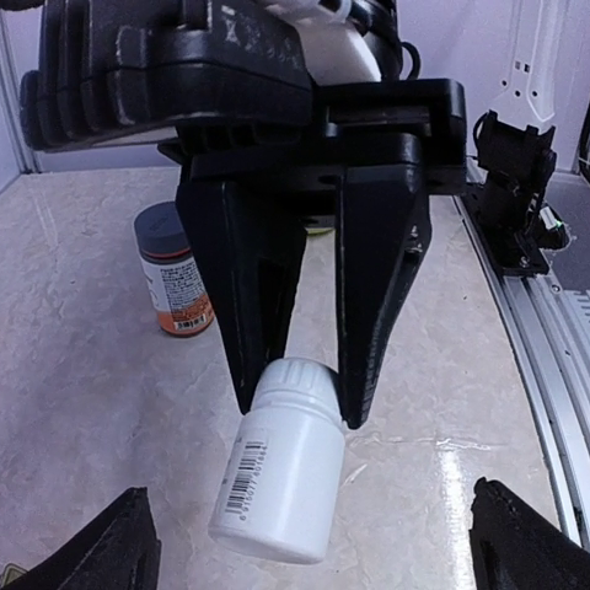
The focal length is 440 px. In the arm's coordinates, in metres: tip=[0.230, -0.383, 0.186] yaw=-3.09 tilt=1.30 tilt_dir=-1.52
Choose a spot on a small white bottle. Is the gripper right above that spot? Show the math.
Small white bottle: at (274, 509)
Going straight down, the gripper lands at: (312, 521)
Gap right in the image: about -0.010 m
Gap up in the image: about 0.002 m
Image right, in the arm's axes = (cos(yaw), sin(yaw)) = (cos(-3.09), sin(-3.09)) = (-0.999, -0.052)
Image up, in the arm's axes = (-sin(yaw), cos(yaw)) = (0.052, -0.999)
Move = gap right * image right + gap up * image up = -0.010 * (-0.999, -0.052) + 0.002 * (0.052, -0.999) = (0.010, -0.001) m
Goal = tip + move = (0.230, -0.383) + (0.010, -0.001) = (0.240, -0.384) m
Distance to move = sqrt(0.010^2 + (-0.001)^2) = 0.010 m
Lined up (within 0.02 m)? 0.010 < 0.02, so yes
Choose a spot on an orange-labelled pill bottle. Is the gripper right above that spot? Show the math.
Orange-labelled pill bottle: at (178, 295)
Going straight down, the gripper lands at: (312, 521)
Gap right in the image: about -0.103 m
Gap up in the image: about 0.216 m
Image right, in the arm's axes = (cos(yaw), sin(yaw)) = (cos(-3.09), sin(-3.09)) = (-0.999, -0.052)
Image up, in the arm's axes = (-sin(yaw), cos(yaw)) = (0.052, -0.999)
Move = gap right * image right + gap up * image up = -0.103 * (-0.999, -0.052) + 0.216 * (0.052, -0.999) = (0.114, -0.210) m
Goal = tip + move = (0.230, -0.383) + (0.114, -0.210) = (0.344, -0.593) m
Distance to move = sqrt(0.114^2 + (-0.210)^2) = 0.239 m
Lined up (within 0.02 m)? 0.239 >= 0.02, so no
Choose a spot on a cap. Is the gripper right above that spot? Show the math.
Cap: at (160, 232)
Going straight down, the gripper lands at: (312, 521)
Gap right in the image: about -0.107 m
Gap up in the image: about 0.221 m
Image right, in the arm's axes = (cos(yaw), sin(yaw)) = (cos(-3.09), sin(-3.09)) = (-0.999, -0.052)
Image up, in the arm's axes = (-sin(yaw), cos(yaw)) = (0.052, -0.999)
Move = gap right * image right + gap up * image up = -0.107 * (-0.999, -0.052) + 0.221 * (0.052, -0.999) = (0.118, -0.215) m
Goal = tip + move = (0.230, -0.383) + (0.118, -0.215) = (0.348, -0.598) m
Distance to move = sqrt(0.118^2 + (-0.215)^2) = 0.245 m
Lined up (within 0.02 m)? 0.245 >= 0.02, so no
